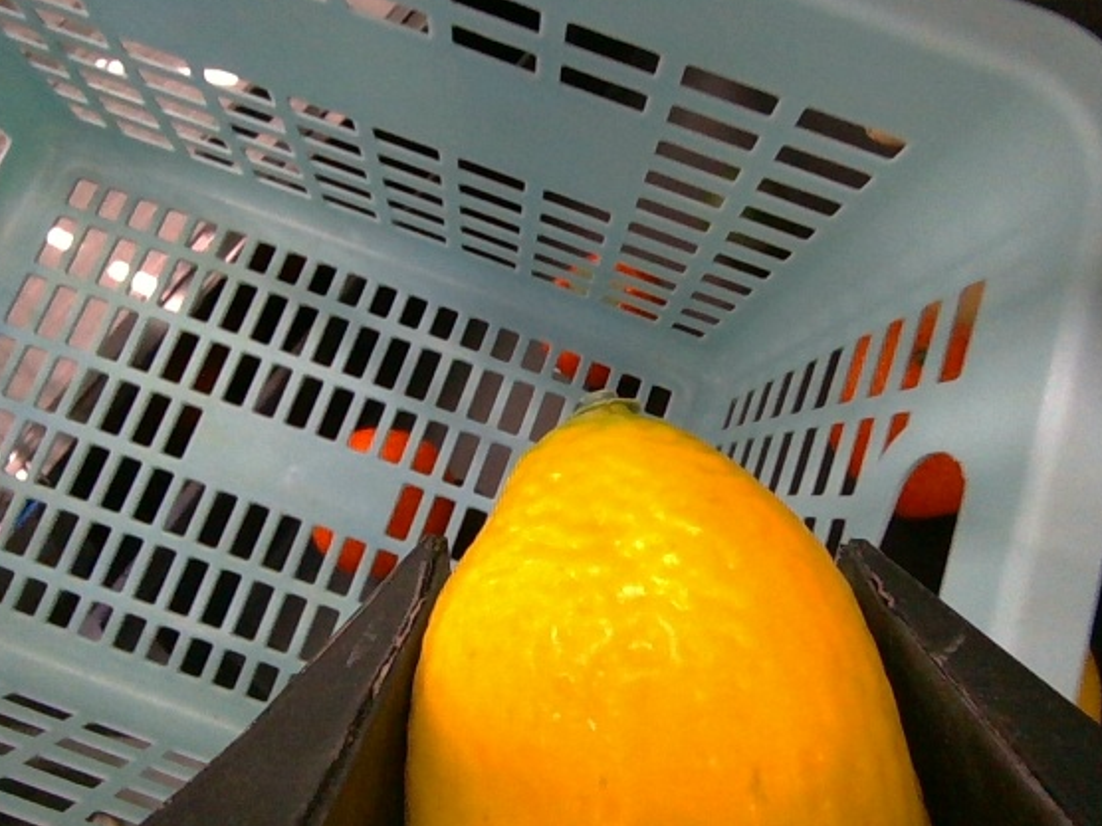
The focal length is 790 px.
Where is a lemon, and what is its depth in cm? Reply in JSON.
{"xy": [657, 682], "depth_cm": 6.6}
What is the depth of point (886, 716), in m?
0.074
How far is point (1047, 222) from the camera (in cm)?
16.6
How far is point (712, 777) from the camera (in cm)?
6.2
